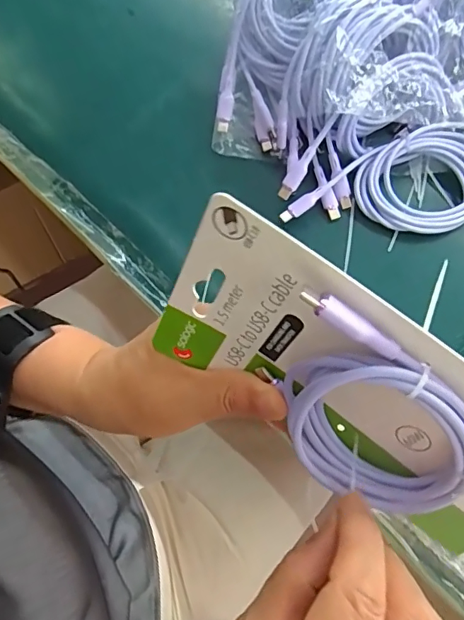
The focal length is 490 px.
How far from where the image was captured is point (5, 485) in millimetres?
289

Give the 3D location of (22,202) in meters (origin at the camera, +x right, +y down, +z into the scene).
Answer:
(-0.335, -0.175, 0.829)

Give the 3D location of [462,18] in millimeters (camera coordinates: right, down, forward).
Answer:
(154, -195, 318)

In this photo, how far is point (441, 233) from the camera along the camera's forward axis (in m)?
0.35

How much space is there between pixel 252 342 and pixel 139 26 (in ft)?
1.07

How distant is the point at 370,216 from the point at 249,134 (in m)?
0.11

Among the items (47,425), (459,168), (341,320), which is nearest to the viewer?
(341,320)

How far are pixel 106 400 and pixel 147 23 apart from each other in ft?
1.05

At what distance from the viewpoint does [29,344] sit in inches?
11.04

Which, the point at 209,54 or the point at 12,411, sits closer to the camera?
the point at 12,411

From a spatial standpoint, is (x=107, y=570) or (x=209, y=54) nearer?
(x=107, y=570)

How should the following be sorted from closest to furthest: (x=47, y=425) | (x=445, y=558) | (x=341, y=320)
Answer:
1. (x=341, y=320)
2. (x=445, y=558)
3. (x=47, y=425)

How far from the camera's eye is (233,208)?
0.17 m

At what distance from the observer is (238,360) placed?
0.23 metres

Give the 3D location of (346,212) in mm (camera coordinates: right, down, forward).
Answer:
(87, -72, 362)

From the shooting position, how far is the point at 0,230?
85.7cm

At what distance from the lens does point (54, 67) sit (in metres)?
0.42

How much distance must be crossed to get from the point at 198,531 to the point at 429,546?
0.722 ft

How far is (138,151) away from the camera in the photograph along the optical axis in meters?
0.41

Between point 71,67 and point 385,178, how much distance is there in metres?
0.28

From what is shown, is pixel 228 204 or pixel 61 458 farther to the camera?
pixel 61 458

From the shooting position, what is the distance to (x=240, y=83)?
1.174ft

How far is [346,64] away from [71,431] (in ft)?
1.11
